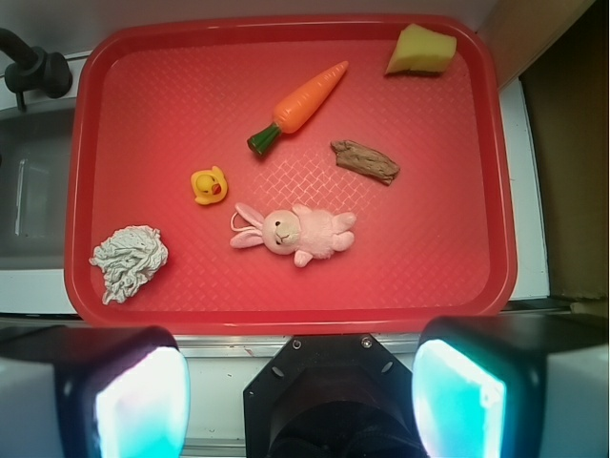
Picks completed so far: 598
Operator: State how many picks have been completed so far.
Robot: 598 picks have been completed so far.
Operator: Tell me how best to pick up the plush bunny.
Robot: Grip its soft body gently.
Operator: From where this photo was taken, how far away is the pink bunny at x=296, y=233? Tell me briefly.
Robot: 25.9 cm, roughly.
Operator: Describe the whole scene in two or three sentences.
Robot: A red tray holds a pink plush bunny, an orange carrot, a small yellow duck, a bundle of white cord, a brown piece that looks like wood and a yellow sponge-like block. The items are spread out with clear space between them. Part of a grey sink is visible to the left, and the gripper shows along the bottom edge.
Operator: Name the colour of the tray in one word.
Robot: Red
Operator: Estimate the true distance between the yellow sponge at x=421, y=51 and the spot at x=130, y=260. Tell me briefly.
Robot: roughly 32.8 cm
